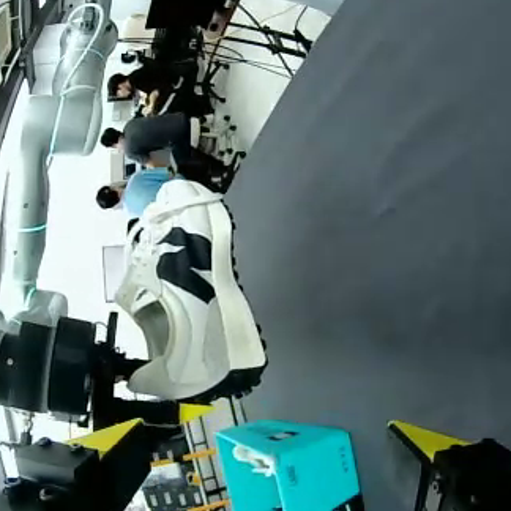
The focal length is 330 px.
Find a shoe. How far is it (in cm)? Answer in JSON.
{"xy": [180, 292], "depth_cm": 30.1}
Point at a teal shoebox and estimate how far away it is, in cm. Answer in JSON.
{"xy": [289, 470], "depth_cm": 49.8}
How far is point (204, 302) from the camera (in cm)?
30.7
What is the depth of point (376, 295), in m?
0.469
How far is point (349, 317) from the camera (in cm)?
53.4
